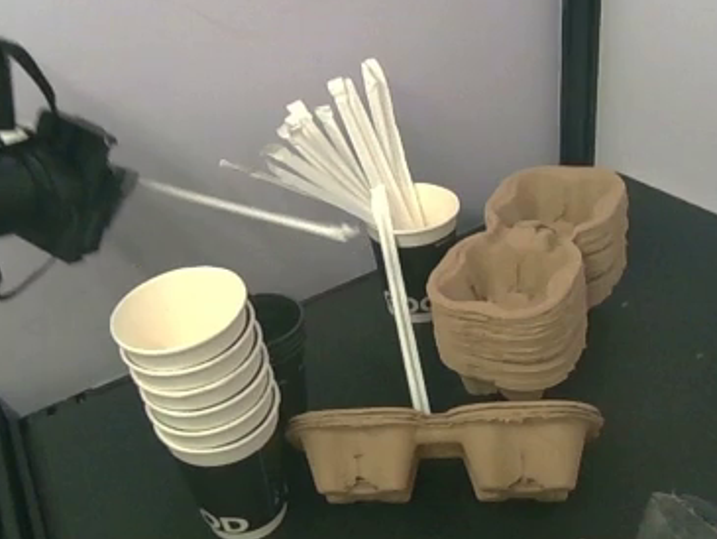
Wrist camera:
From where the picture was taken, pixel [215, 445] is about 0.489 m away.
Comparing pixel [704, 465] with pixel [411, 30], the object at greater depth is pixel [411, 30].
In the real scene, pixel [215, 445] and pixel [209, 296] are separated by 0.097 m, point to point.
